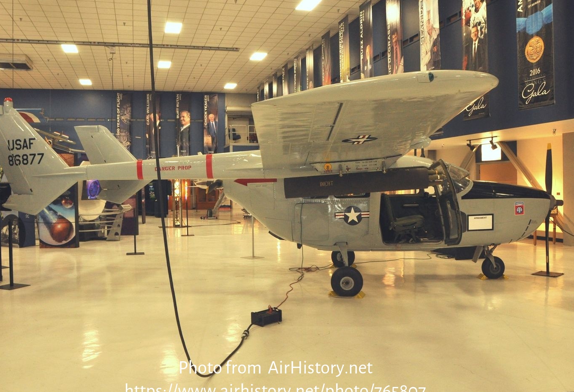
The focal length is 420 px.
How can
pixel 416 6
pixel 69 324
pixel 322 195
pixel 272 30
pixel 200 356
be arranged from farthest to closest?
pixel 272 30, pixel 416 6, pixel 322 195, pixel 69 324, pixel 200 356

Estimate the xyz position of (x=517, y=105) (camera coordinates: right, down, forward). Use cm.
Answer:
(510, -201, 950)

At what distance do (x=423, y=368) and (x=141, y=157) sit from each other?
24936 mm

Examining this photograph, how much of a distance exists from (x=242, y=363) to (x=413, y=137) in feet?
10.4

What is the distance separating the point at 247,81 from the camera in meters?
24.6

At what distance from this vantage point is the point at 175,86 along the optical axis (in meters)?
25.1

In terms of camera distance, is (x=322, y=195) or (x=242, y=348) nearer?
(x=242, y=348)

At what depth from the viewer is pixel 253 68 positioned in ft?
71.6

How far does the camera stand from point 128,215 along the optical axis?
535 inches

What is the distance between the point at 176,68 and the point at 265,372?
19973mm

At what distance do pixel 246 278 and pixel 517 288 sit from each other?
4.21 meters

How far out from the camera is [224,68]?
21.5 metres

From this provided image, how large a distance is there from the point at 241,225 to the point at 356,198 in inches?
468

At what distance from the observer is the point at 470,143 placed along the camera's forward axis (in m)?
12.1

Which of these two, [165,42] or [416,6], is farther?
[165,42]

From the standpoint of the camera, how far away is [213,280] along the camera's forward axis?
7068mm

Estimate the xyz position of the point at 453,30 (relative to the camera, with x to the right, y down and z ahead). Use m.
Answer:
(4.41, -4.39, 11.29)

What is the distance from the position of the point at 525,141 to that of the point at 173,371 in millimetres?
12621

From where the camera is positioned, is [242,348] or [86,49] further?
[86,49]

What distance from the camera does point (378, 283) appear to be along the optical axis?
684cm

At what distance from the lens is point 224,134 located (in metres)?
27.2

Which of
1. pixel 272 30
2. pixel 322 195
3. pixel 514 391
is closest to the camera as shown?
pixel 514 391

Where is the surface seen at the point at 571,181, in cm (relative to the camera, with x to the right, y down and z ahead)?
(710, -35, 1075)
